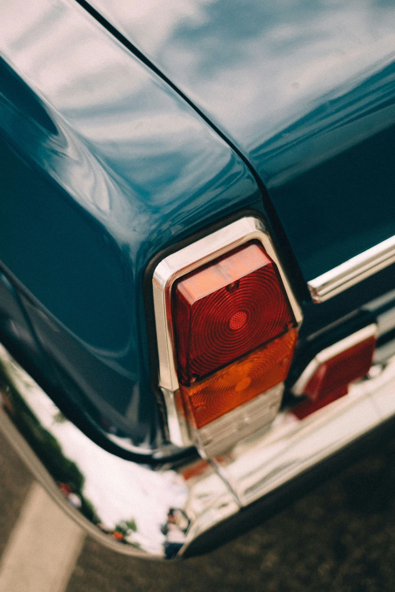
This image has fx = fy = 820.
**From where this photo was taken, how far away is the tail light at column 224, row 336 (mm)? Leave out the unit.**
717

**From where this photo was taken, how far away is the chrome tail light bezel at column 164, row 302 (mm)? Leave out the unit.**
674

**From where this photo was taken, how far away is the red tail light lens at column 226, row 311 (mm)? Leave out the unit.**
701

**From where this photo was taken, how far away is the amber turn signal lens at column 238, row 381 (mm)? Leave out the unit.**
766

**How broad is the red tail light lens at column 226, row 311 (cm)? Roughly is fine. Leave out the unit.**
12

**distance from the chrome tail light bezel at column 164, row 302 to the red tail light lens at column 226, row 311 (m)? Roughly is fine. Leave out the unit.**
0.06

